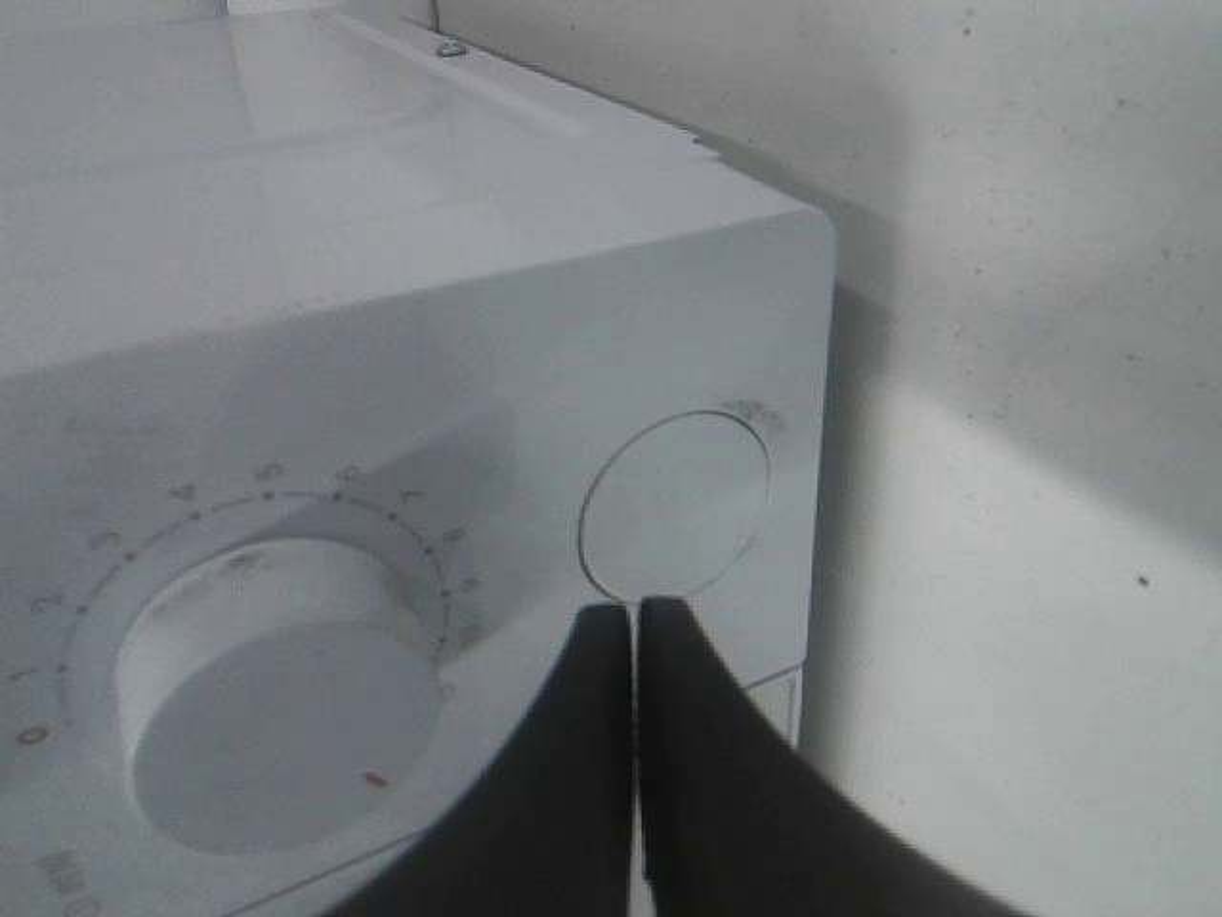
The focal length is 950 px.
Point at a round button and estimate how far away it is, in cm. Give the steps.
Location: (676, 501)
Edge pixels: (597, 586), (752, 430)
Span in the image = sqrt((752 - 597)^2 + (586 - 430)^2) = 220 px
Real span ≈ 3.5 cm
Depth = focal length * real span / span in the image = 950 * 3.5 / 220 = 15.1 cm
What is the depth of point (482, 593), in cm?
13.6
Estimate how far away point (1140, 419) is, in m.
0.122
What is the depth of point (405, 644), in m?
0.116
